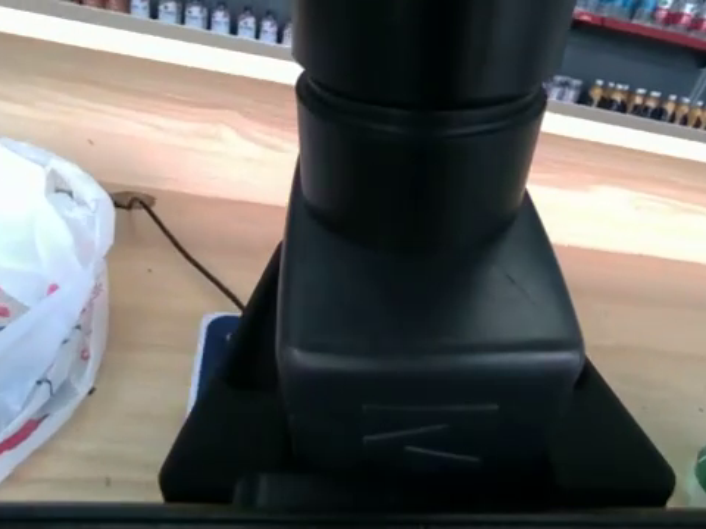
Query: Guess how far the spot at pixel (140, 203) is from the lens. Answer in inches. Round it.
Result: 20 inches.
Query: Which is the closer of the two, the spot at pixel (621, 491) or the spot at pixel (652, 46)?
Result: The spot at pixel (621, 491).
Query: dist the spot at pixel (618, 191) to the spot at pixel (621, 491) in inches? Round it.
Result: 25 inches.
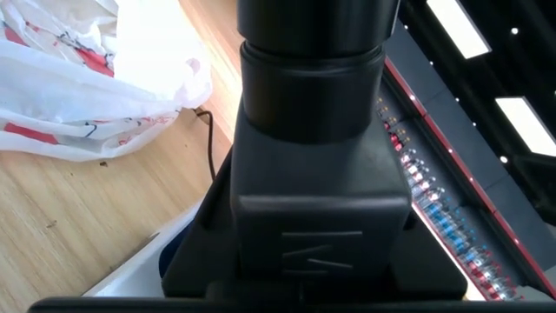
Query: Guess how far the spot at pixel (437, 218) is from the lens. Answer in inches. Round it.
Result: 80 inches.
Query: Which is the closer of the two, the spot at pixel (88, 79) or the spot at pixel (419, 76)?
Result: The spot at pixel (88, 79).
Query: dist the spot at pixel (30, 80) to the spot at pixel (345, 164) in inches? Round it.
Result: 7 inches.
